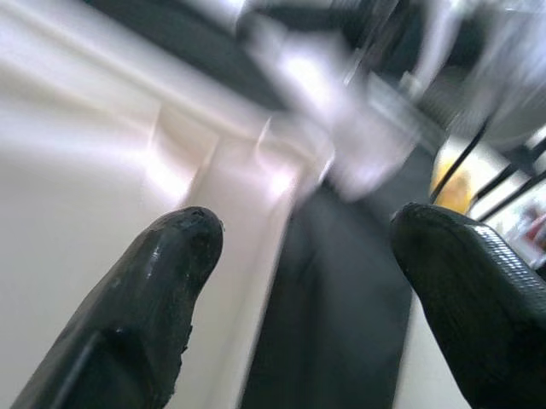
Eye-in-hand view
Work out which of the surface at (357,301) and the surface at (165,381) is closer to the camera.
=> The surface at (165,381) is the nearer one.
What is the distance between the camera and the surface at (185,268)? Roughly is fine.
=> The depth is 0.08 metres.
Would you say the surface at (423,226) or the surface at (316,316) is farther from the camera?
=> The surface at (316,316) sits farther back.
